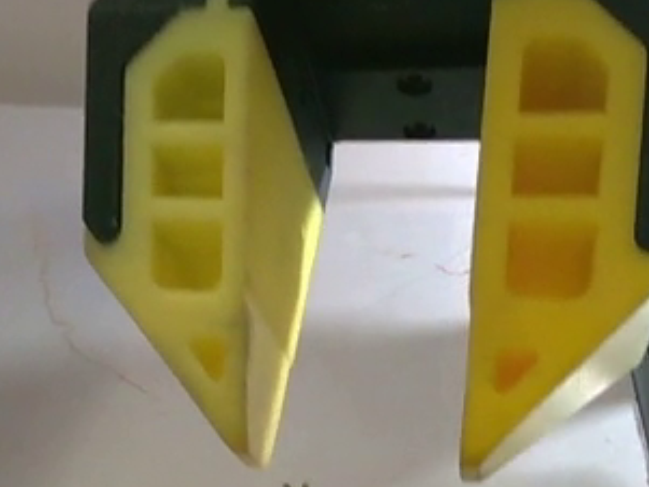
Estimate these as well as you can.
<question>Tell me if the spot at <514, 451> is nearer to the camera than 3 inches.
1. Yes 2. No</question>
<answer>2</answer>
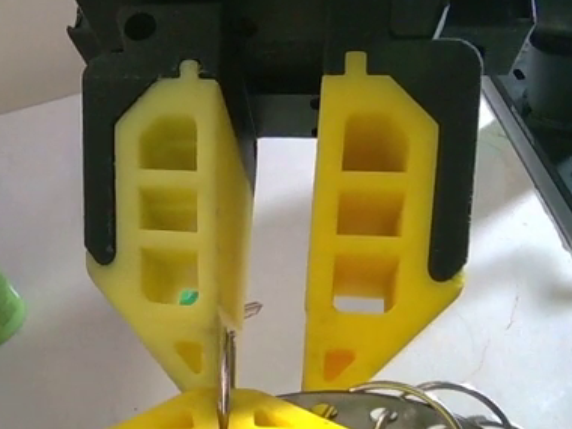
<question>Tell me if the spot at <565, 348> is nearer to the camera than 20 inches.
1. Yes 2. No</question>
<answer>1</answer>
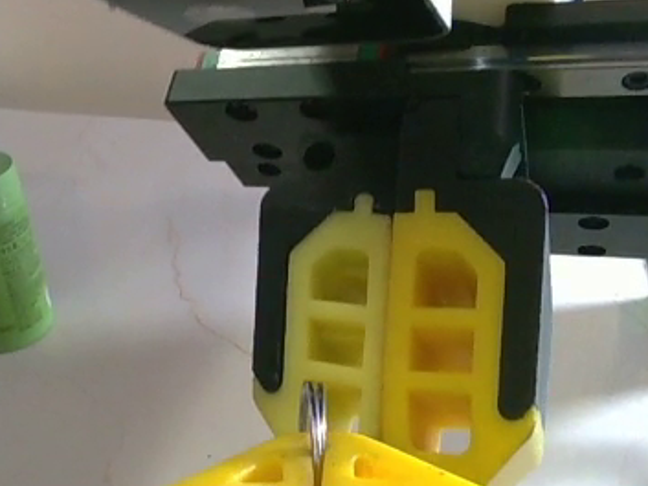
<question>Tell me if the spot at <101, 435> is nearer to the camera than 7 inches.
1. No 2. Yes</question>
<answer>1</answer>
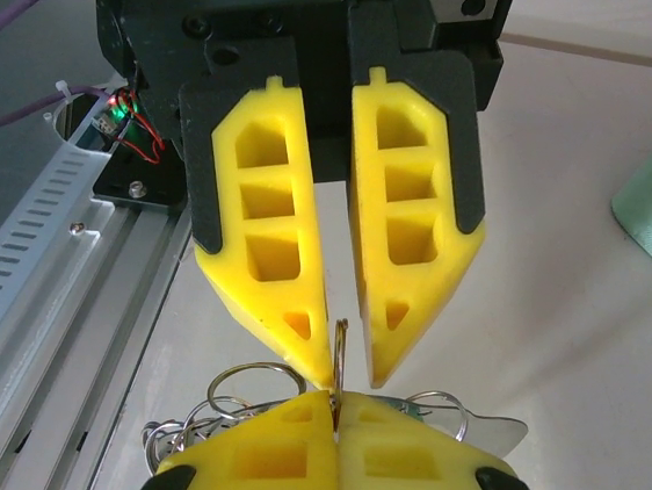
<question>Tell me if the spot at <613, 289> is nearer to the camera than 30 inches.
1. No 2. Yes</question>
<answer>2</answer>
